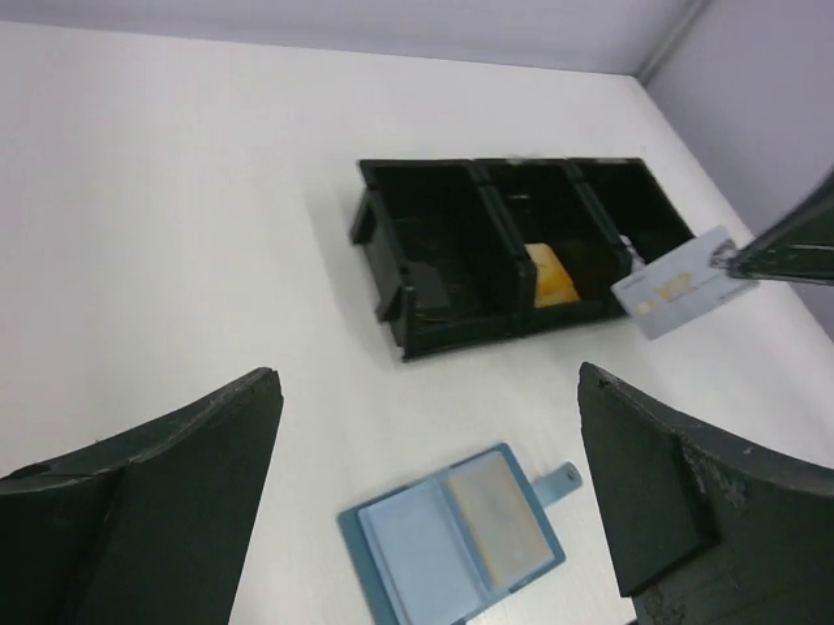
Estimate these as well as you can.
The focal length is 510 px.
**Sideways move to line up with the white VIP card, please.**
Right by 0.190 metres

**How far is the white VIP card in front of your fingers, counting only the direction they point?**
Approx. 0.183 metres

